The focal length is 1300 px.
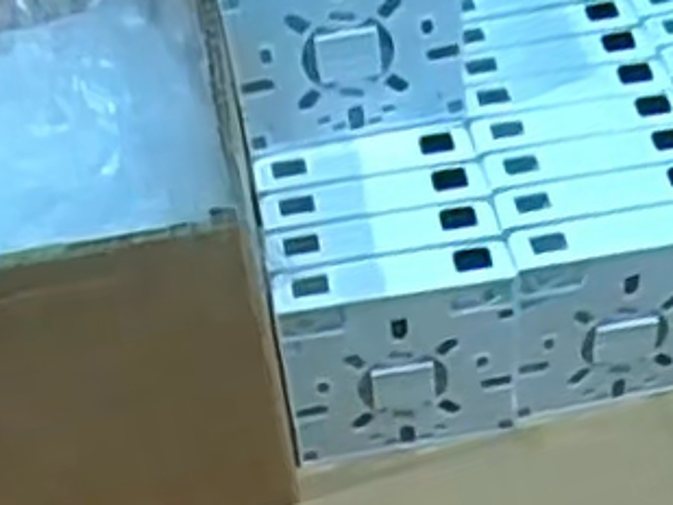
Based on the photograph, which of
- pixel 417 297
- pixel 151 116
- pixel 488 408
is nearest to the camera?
pixel 417 297

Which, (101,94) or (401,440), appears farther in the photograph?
(101,94)

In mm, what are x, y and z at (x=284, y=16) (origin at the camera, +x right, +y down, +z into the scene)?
(-18, -84, 472)

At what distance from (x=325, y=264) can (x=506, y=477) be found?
0.109 meters

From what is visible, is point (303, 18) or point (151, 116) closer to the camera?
point (303, 18)

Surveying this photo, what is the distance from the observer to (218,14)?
18.43 inches

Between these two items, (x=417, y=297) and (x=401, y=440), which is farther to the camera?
(x=401, y=440)

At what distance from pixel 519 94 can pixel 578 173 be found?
5.1cm

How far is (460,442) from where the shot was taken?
504 mm

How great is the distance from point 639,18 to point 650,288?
0.138 meters

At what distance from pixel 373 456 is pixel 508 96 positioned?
6.01 inches

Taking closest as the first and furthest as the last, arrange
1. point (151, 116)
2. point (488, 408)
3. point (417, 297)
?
point (417, 297)
point (488, 408)
point (151, 116)

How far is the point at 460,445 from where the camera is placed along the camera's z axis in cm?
50.4

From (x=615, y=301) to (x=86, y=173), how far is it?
238 millimetres

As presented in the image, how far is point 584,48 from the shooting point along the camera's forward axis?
0.541 metres

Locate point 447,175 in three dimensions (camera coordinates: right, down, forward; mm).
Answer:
(42, -29, 495)

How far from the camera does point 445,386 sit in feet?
1.611

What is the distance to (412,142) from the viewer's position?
511 mm

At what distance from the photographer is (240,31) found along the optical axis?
1.549 feet

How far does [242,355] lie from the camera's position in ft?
1.434

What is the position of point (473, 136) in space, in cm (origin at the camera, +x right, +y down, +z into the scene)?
(5.3, -4.5, 50.9)

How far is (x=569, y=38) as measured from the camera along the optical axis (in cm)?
54.8

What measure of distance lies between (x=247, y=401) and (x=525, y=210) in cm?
12.5
